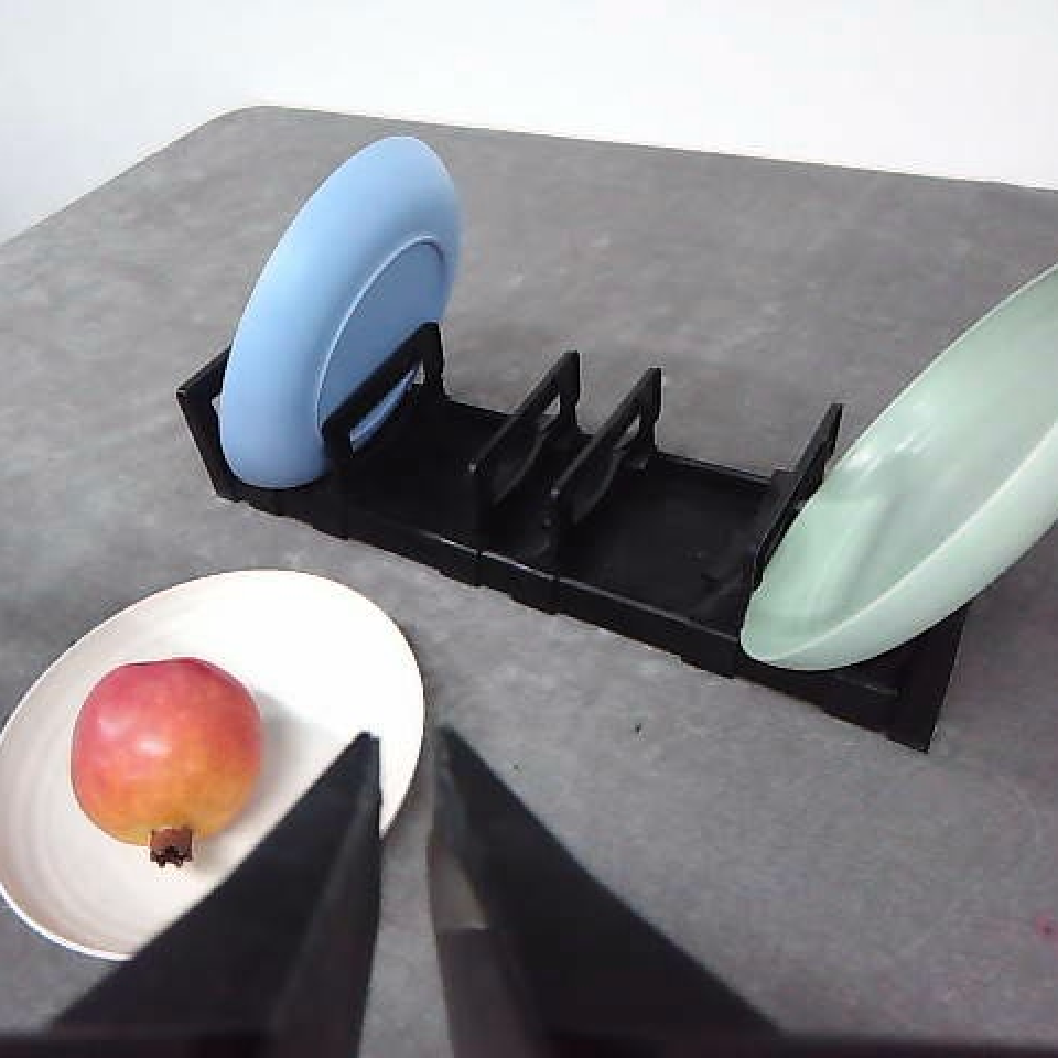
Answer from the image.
the pomegranate located at <166, 748> width, estimated:
3 in
camera-nearest of the pomegranate located at <166, 748> and the white plate located at <322, 660>:
The pomegranate
